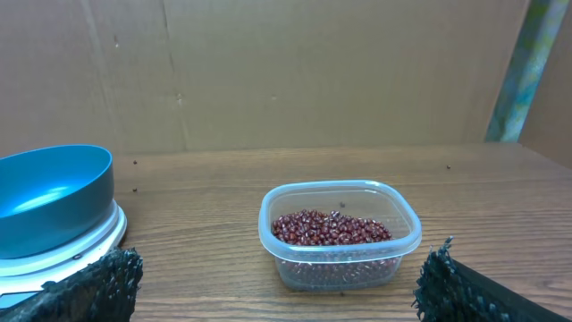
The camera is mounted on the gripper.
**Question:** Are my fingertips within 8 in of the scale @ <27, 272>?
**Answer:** No.

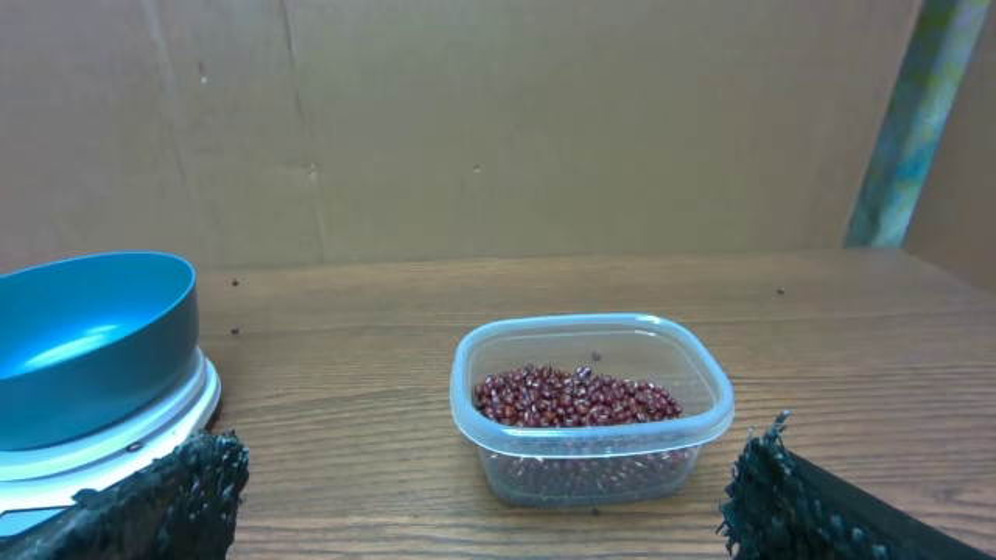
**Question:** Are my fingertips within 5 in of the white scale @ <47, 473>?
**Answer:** No.

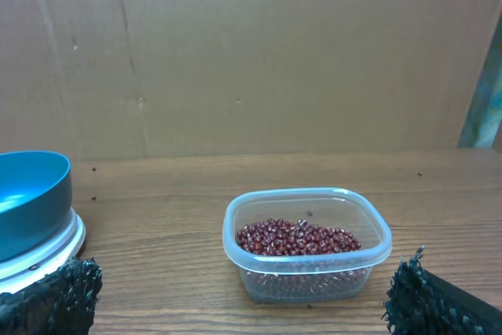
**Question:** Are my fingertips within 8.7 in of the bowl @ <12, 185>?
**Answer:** No.

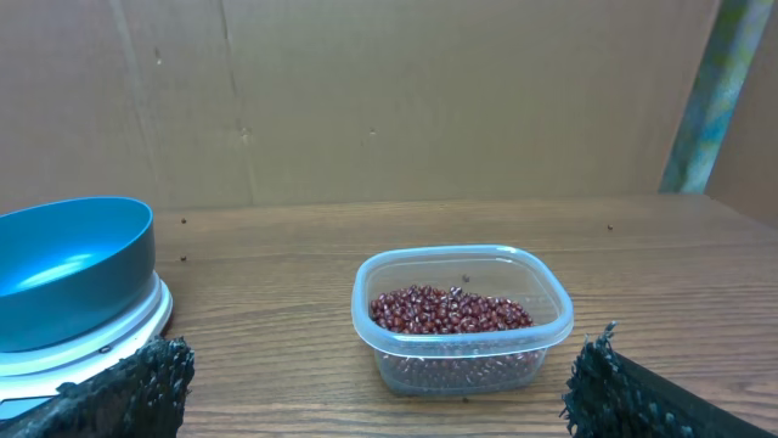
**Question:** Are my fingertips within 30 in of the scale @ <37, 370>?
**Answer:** Yes.

